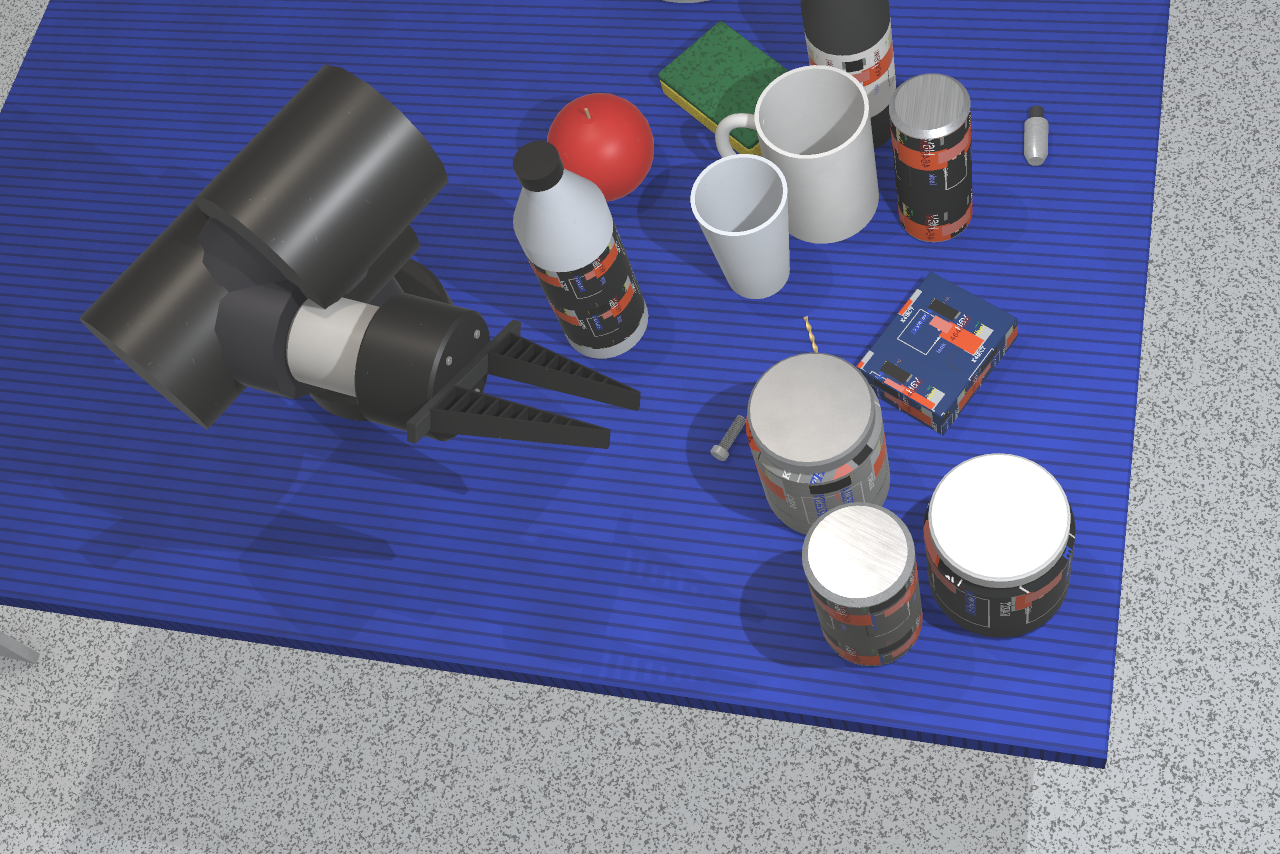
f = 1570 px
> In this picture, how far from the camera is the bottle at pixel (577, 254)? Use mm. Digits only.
1031
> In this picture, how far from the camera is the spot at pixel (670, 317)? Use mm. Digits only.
1158
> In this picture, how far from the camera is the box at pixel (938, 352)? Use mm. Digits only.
1069
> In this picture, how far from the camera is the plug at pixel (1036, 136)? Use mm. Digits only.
1143
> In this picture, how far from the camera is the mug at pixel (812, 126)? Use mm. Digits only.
1156
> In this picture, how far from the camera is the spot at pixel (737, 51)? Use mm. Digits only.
1223
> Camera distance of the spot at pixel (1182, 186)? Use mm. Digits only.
1958
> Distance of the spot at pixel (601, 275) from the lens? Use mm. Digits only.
1063
